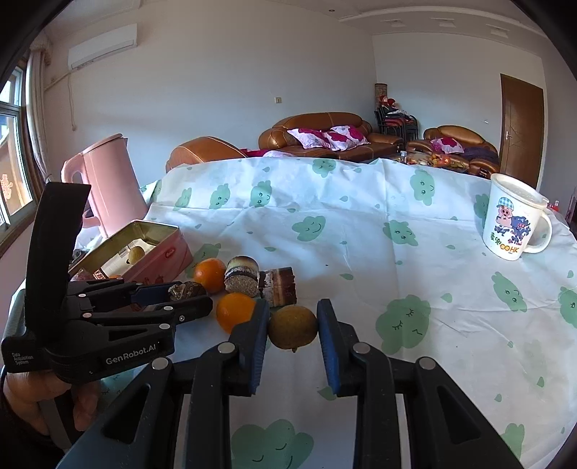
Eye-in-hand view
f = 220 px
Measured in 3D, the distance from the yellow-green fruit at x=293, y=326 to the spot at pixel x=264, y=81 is 308.1 cm.
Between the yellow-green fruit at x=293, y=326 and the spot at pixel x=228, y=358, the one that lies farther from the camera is the yellow-green fruit at x=293, y=326.
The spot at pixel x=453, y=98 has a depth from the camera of 236.4 cm.
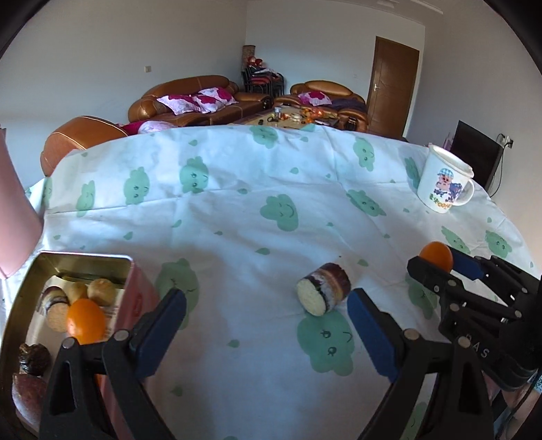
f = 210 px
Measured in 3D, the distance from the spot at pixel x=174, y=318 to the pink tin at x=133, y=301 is 5.4 cm.
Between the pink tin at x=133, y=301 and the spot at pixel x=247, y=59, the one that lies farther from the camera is the spot at pixel x=247, y=59.
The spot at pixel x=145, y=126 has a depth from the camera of 107.3 cm.
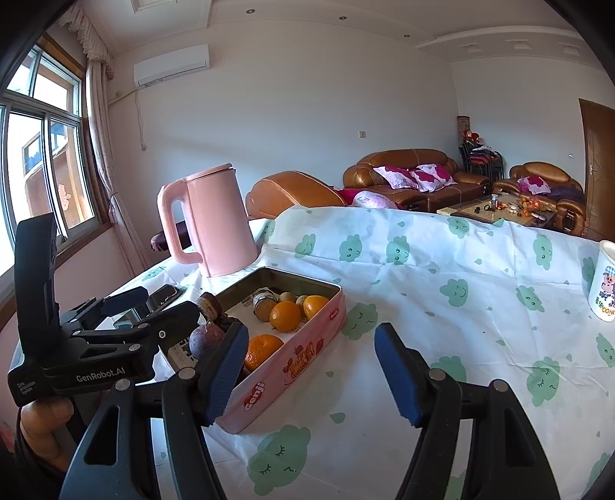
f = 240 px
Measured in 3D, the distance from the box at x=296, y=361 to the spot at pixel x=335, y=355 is 4.8 cm.
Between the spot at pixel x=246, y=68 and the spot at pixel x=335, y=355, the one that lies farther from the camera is the spot at pixel x=246, y=68.
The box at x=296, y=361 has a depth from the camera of 21.5 cm.
